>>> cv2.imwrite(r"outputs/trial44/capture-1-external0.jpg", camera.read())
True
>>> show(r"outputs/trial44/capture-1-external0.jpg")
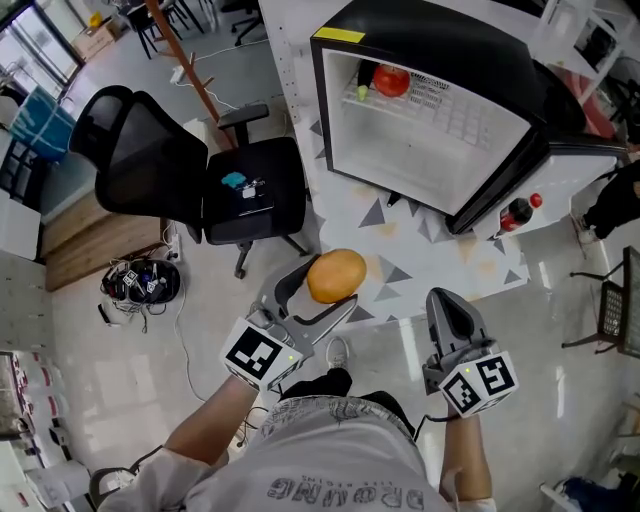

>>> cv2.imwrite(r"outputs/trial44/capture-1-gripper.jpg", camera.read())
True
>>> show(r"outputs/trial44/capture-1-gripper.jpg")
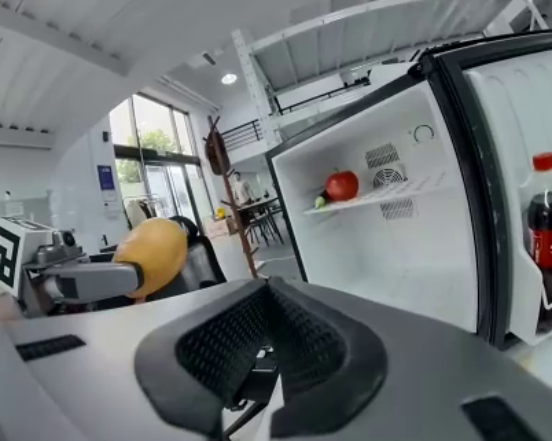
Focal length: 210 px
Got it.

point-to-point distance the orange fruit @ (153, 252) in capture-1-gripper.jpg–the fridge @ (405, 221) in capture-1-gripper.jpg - 55.8cm
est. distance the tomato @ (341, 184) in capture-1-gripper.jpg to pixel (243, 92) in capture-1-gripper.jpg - 674.9cm
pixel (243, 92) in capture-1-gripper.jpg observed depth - 578.2cm
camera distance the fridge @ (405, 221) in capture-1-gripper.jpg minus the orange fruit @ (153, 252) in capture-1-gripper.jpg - 32.6cm
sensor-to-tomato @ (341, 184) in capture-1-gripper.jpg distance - 47.2cm
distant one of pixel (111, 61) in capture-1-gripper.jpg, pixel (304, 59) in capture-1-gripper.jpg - pixel (111, 61) in capture-1-gripper.jpg
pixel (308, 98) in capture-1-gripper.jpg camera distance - 525.2cm
